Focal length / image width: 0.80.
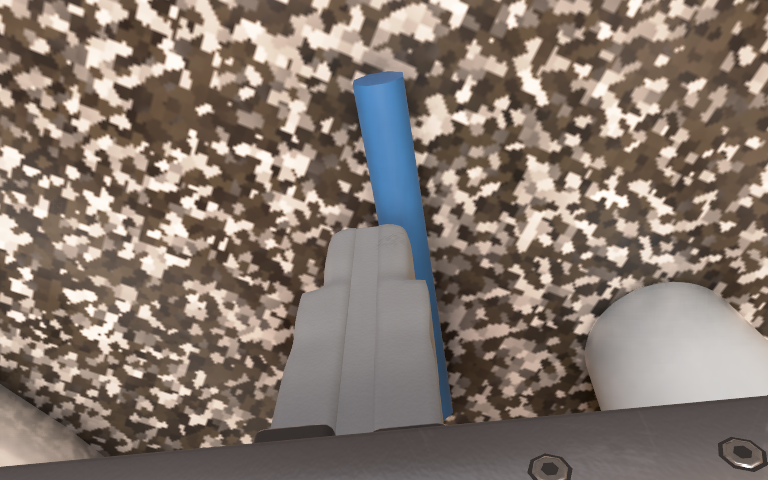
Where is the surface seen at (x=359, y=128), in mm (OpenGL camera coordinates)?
(-8, 36, -197)

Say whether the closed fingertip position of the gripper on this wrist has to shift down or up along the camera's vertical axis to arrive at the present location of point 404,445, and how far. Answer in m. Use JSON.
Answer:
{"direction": "down", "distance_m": 0.020}

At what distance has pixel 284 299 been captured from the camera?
228 millimetres

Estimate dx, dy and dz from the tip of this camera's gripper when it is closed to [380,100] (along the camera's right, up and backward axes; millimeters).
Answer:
(2, 45, -13)

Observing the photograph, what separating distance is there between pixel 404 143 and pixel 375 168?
12mm

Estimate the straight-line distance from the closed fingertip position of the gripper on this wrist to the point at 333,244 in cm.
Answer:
1.6

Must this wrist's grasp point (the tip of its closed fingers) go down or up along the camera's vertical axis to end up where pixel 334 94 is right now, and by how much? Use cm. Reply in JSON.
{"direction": "up", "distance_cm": 5.0}

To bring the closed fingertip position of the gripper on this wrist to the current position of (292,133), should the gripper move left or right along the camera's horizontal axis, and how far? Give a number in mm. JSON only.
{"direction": "left", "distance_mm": 26}

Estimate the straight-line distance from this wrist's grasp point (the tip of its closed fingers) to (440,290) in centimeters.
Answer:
6.6

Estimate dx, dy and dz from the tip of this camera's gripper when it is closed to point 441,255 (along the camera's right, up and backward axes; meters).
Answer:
(0.023, 0.000, -0.054)

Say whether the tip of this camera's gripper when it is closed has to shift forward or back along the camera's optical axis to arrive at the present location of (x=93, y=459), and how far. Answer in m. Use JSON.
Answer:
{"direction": "back", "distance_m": 0.085}

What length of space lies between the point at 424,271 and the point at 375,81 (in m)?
0.065

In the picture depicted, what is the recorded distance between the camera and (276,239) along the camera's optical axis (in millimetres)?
216

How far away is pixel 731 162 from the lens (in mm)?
201

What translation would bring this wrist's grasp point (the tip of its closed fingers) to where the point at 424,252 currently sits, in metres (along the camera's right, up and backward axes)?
(0.016, 0.001, -0.039)

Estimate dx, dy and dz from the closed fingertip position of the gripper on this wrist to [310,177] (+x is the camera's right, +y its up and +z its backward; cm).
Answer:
(-2.1, 2.6, -4.0)

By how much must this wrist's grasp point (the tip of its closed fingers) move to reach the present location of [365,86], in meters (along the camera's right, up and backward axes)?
(-0.002, 0.049, -0.012)

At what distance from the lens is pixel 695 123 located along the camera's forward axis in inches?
7.68

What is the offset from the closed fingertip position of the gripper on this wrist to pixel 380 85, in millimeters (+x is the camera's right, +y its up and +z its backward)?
(2, 49, -11)
